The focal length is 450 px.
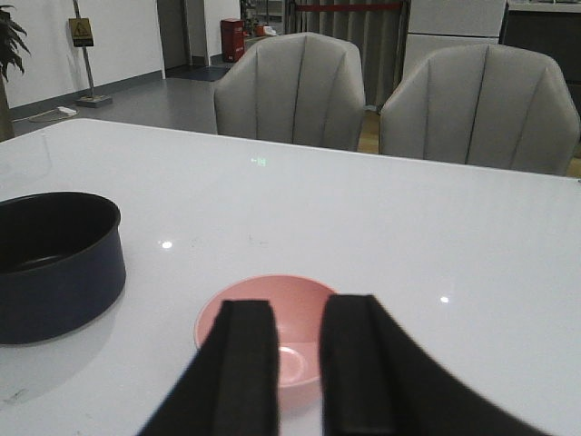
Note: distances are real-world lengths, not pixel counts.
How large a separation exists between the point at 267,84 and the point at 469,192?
86.0 centimetres

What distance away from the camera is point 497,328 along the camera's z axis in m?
0.451

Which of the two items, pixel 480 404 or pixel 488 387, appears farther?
pixel 488 387

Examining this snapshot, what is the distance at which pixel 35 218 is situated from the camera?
1.737ft

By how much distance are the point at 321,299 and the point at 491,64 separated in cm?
104.9

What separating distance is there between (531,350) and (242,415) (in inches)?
17.40

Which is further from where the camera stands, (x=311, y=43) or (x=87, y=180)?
(x=311, y=43)

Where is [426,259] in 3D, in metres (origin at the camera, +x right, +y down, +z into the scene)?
(0.174, 0.065, 0.563)

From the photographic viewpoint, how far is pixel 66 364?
404mm

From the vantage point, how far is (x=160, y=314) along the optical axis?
18.27 inches

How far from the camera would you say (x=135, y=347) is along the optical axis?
0.423m

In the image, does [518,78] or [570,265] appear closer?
[570,265]

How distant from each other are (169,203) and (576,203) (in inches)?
25.20

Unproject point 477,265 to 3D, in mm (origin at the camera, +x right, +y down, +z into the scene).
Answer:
(232, 71, 552)

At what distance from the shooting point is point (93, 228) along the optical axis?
21.28 inches

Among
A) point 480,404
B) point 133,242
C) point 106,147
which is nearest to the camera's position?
point 480,404

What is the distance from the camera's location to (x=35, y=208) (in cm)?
52.5

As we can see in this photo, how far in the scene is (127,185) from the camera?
76.0 cm

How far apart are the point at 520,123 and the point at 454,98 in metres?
0.179

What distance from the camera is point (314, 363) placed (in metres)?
0.395

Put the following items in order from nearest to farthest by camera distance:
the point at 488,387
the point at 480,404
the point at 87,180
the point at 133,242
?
the point at 480,404
the point at 488,387
the point at 133,242
the point at 87,180

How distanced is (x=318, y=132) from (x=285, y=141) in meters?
0.128

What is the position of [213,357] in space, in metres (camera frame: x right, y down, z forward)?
(-0.013, 0.026, 0.079)
